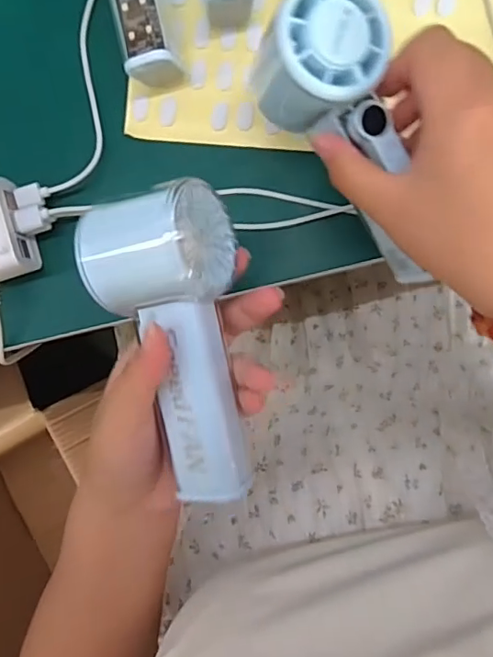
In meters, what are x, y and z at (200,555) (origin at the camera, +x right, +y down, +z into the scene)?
(-0.035, 0.174, 0.408)

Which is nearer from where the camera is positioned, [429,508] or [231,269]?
[231,269]

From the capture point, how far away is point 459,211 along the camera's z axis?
9.07 inches

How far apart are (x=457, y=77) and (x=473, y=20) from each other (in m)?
0.14

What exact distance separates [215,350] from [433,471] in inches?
8.21

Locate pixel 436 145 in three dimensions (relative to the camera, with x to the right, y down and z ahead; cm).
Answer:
(8.1, -7.8, 22.5)

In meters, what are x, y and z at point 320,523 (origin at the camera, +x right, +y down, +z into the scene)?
(0.051, 0.135, 0.368)

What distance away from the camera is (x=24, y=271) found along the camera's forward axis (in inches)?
12.95

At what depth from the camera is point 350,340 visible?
47.2 cm

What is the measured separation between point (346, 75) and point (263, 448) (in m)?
0.28

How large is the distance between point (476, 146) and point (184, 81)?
0.635 ft

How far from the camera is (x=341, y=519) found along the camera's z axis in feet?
1.21

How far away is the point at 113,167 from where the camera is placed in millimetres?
346

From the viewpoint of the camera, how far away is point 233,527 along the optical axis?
1.316 feet

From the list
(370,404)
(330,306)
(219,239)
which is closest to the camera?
(219,239)

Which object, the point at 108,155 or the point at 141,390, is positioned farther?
the point at 108,155

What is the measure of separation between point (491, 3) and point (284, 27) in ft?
0.55

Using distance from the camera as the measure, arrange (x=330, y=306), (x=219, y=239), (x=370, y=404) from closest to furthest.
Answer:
(x=219, y=239) → (x=370, y=404) → (x=330, y=306)

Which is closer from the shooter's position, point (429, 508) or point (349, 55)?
point (349, 55)

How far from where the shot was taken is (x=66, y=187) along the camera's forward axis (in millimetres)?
339

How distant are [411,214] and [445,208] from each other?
0.01 m

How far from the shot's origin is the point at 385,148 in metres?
0.26

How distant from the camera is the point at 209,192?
0.25 meters
